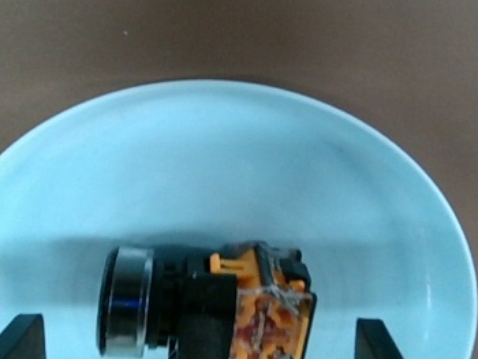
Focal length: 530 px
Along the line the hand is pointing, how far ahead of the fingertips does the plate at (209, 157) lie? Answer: roughly 1.9 cm
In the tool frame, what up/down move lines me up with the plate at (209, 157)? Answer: up by 5.2 cm
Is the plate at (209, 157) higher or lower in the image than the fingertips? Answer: higher
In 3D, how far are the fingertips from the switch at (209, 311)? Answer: roughly 0.7 cm
